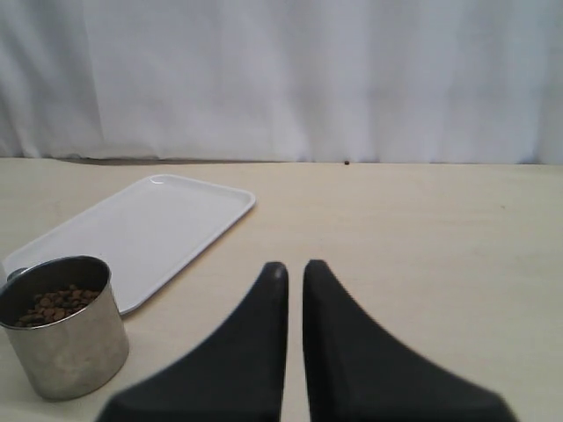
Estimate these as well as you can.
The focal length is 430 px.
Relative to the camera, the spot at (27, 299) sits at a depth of 35.4 centimetres.
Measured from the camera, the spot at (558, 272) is 44.2 centimetres away.
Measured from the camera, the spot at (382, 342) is 7.5 centimetres away.
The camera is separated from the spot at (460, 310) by 40.0 centimetres.
